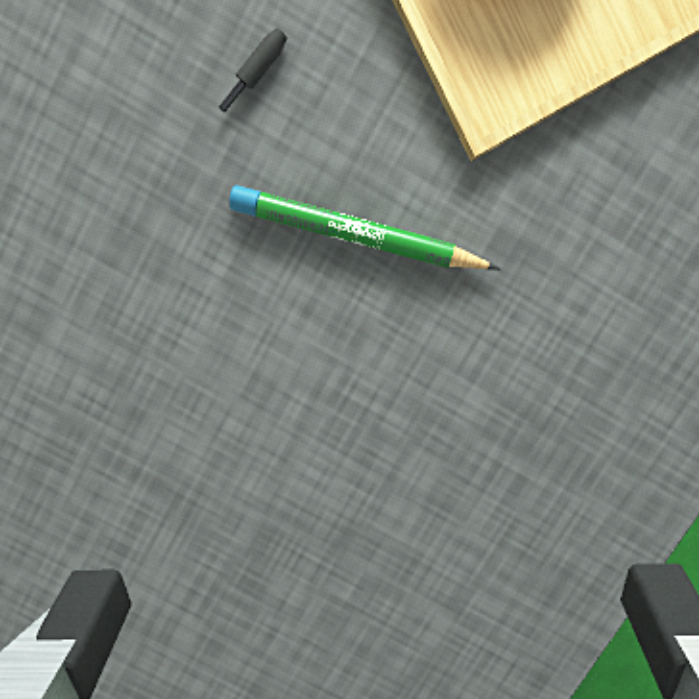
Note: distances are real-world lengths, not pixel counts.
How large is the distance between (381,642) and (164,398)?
0.20m

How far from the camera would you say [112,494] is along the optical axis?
0.34m

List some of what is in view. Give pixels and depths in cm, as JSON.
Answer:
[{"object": "plug", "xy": [256, 64], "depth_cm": 31.4}, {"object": "marker", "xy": [352, 229], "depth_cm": 31.6}]

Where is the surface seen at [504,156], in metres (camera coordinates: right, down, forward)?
(0.083, -0.103, 0.324)

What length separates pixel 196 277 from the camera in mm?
333

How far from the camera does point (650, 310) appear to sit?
1.074ft

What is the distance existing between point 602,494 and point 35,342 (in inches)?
13.28

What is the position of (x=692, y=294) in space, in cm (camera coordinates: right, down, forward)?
(19.1, -3.0, 32.6)

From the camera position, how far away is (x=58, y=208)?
0.33 metres

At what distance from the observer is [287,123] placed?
0.33m

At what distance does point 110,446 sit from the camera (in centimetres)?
34.1

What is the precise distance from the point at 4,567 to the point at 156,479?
109 millimetres

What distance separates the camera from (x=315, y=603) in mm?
345

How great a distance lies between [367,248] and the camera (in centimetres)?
32.9
